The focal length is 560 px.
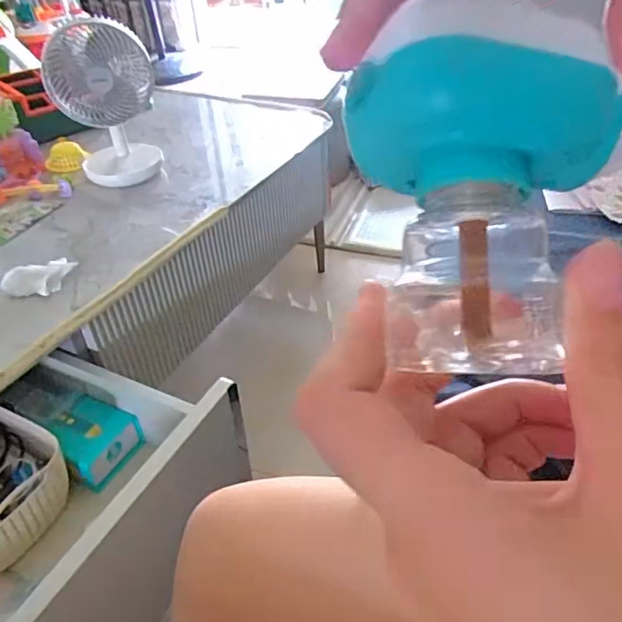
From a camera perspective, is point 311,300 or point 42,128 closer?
point 42,128

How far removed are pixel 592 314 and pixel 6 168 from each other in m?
1.106

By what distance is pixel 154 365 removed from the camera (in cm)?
87.3

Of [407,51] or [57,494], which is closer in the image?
[407,51]

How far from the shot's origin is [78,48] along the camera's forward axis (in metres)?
0.815

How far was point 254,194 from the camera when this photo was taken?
0.957 meters

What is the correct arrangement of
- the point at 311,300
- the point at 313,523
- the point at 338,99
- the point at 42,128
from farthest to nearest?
the point at 338,99 → the point at 311,300 → the point at 42,128 → the point at 313,523

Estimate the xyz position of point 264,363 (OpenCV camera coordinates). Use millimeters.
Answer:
(-107, 119, 1271)

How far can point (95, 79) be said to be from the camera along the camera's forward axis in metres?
0.857

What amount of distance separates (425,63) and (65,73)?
33.94 inches

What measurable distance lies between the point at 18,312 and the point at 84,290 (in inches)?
3.25

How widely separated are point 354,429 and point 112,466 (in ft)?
2.064

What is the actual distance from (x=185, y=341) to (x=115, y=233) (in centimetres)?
20.7

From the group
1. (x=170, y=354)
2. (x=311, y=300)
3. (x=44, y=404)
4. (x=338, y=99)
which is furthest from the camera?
(x=338, y=99)

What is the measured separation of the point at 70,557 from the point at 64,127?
0.918 metres

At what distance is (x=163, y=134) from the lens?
3.772ft

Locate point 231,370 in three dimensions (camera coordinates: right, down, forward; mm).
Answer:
(-177, 132, 1245)

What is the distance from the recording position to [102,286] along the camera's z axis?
743 mm

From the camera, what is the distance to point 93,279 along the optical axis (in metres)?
0.749

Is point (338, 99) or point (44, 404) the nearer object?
point (44, 404)

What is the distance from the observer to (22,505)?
57.9 centimetres

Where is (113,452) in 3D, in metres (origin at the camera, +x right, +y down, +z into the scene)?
(-0.241, 0.173, 0.682)

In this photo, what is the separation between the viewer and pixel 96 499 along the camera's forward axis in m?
0.675
